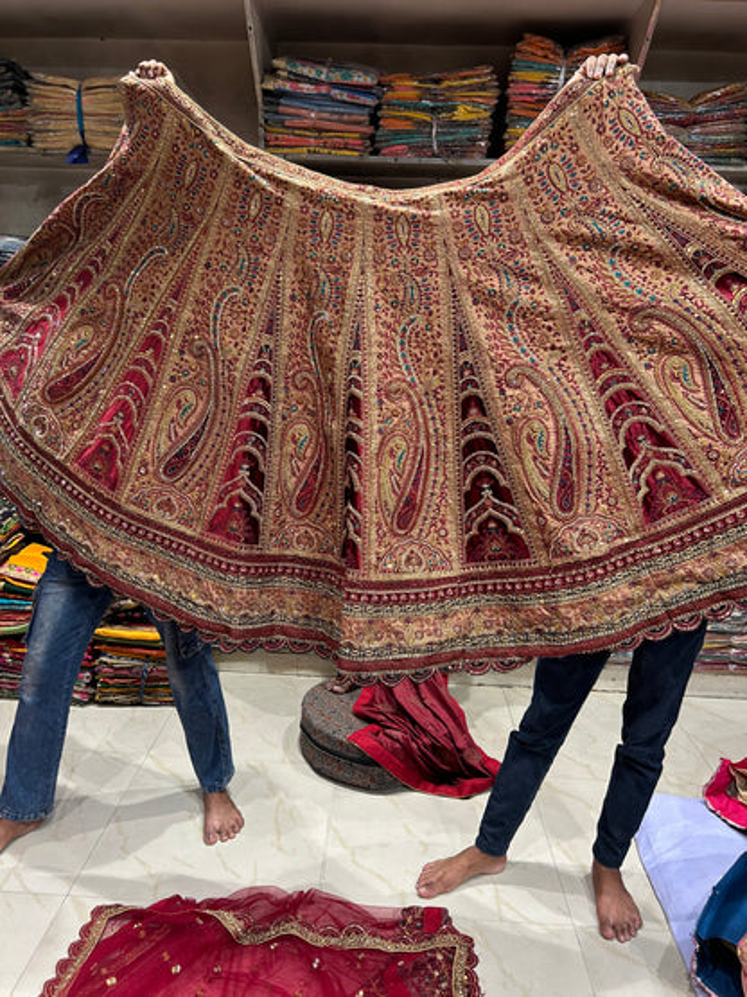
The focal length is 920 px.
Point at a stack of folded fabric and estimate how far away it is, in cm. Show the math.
Pixel: (437, 114)
Endpoints: (377, 128), (496, 101)
Span in pixels = √((496 - 377)² + (128 - 101)²) = 122 px
Actual span ≈ 35.7 cm
Depth = focal length · actual span / span in pixels = 920 · 35.7 / 122 = 269.2 cm
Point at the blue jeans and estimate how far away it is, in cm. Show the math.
Pixel: (629, 757)
Endpoints: (489, 854), (704, 624)
Span in pixels = √((704 - 489)² + (854 - 624)²) = 315 px
Actual span ≈ 66.3 cm
Depth = focal length · actual span / span in pixels = 920 · 66.3 / 315 = 193.6 cm
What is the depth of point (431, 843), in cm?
225.2
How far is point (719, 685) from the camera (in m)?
3.024
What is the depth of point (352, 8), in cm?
258.4
